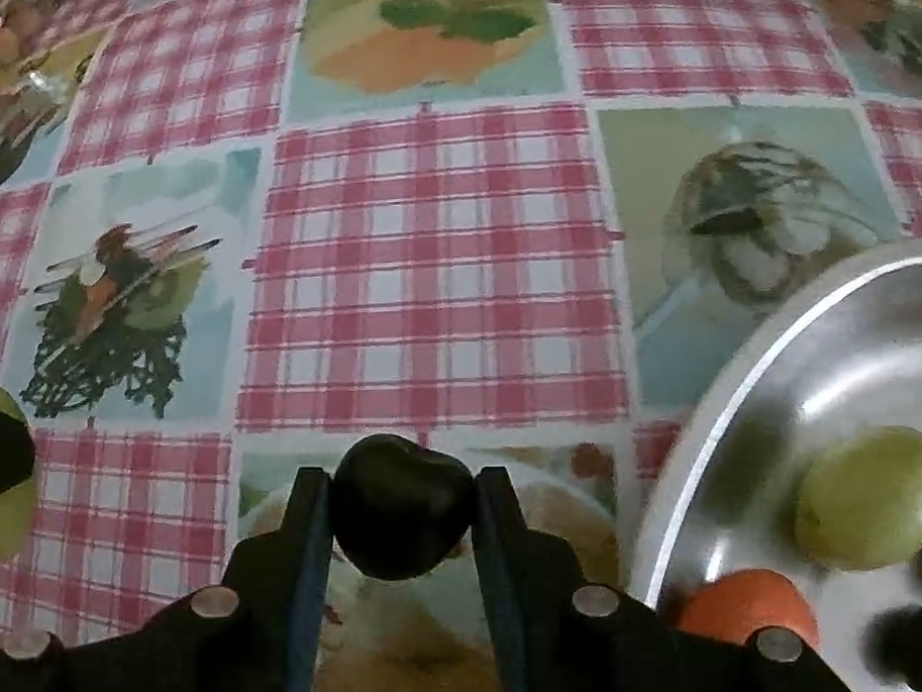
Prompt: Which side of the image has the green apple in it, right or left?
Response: Right.

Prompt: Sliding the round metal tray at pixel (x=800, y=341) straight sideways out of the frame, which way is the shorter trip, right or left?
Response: Right.

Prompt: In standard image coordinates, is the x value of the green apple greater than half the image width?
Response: Yes.

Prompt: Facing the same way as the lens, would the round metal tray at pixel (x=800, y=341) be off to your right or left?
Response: Right.

